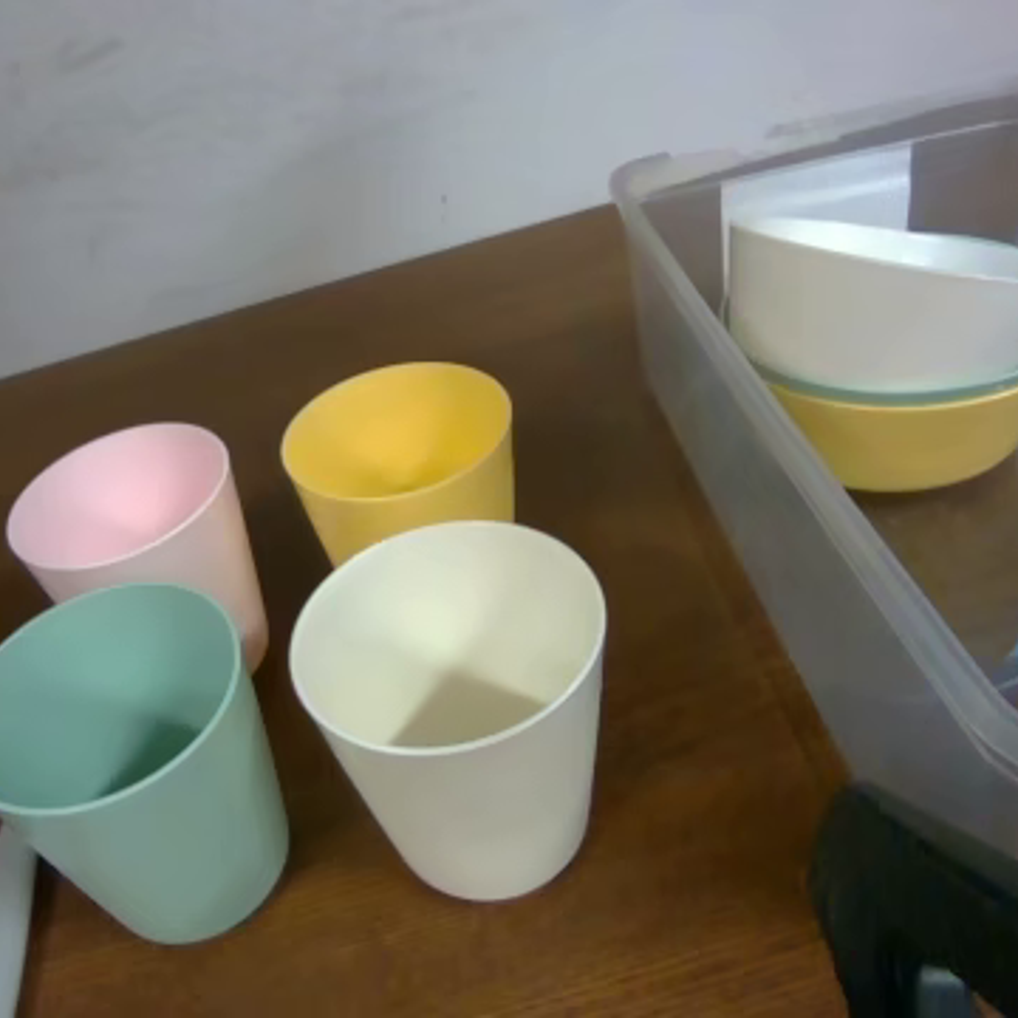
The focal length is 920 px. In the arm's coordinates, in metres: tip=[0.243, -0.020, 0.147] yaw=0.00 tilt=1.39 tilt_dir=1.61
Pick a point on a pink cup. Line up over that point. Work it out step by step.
Pink cup: at (128, 518)
Where the gripper would land: below the image
Gap right in the image ≈ -0.119 m
Gap up in the image ≈ 0.214 m
Image right, in the arm's axes = (cos(yaw), sin(yaw)) = (cos(0.00), sin(0.00)) = (1.000, 0.000)
Image up, in the arm's axes = (-sin(yaw), cos(yaw)) = (0.000, 1.000)
Move = gap right × image right + gap up × image up = -0.119 × (1.000, 0.000) + 0.214 × (0.000, 1.000) = (-0.119, 0.214) m
Target = tip + move = (0.243, -0.020) + (-0.119, 0.214) = (0.124, 0.194) m
Length of the move = √((-0.119)² + 0.214²) = 0.245 m
Lined up already (within 0.02 m)? 0.245 ≥ 0.02, so no
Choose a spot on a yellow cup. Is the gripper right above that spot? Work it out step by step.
Yellow cup: at (397, 442)
Where the gripper would land: below the image
Gap right in the image ≈ -0.017 m
Gap up in the image ≈ 0.228 m
Image right, in the arm's axes = (cos(yaw), sin(yaw)) = (cos(0.00), sin(0.00)) = (1.000, 0.000)
Image up, in the arm's axes = (-sin(yaw), cos(yaw)) = (0.000, 1.000)
Move = gap right × image right + gap up × image up = -0.017 × (1.000, 0.000) + 0.228 × (0.000, 1.000) = (-0.017, 0.228) m
Target = tip + move = (0.243, -0.020) + (-0.017, 0.228) = (0.226, 0.208) m
Length of the move = √((-0.017)² + 0.228²) = 0.229 m
Lined up (within 0.02 m)? 0.229 ≥ 0.02, so no
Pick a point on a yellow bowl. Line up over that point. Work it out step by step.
Yellow bowl: at (900, 448)
Where the gripper would land: below the image
Gap right in the image ≈ 0.160 m
Gap up in the image ≈ 0.220 m
Image right, in the arm's axes = (cos(yaw), sin(yaw)) = (cos(0.00), sin(0.00)) = (1.000, 0.000)
Image up, in the arm's axes = (-sin(yaw), cos(yaw)) = (0.000, 1.000)
Move = gap right × image right + gap up × image up = 0.160 × (1.000, 0.000) + 0.220 × (0.000, 1.000) = (0.160, 0.220) m
Target = tip + move = (0.243, -0.020) + (0.160, 0.220) = (0.403, 0.200) m
Length of the move = √(0.160² + 0.220²) = 0.272 m
Lined up already (within 0.02 m)? 0.272 ≥ 0.02, so no
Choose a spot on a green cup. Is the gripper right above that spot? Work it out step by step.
Green cup: at (114, 759)
Where the gripper would land: below the image
Gap right in the image ≈ -0.116 m
Gap up in the image ≈ 0.128 m
Image right, in the arm's axes = (cos(yaw), sin(yaw)) = (cos(0.00), sin(0.00)) = (1.000, 0.000)
Image up, in the arm's axes = (-sin(yaw), cos(yaw)) = (0.000, 1.000)
Move = gap right × image right + gap up × image up = -0.116 × (1.000, 0.000) + 0.128 × (0.000, 1.000) = (-0.116, 0.128) m
Target = tip + move = (0.243, -0.020) + (-0.116, 0.128) = (0.127, 0.108) m
Length of the move = √((-0.116)² + 0.128²) = 0.173 m
Lined up (within 0.02 m)? 0.173 ≥ 0.02, so no
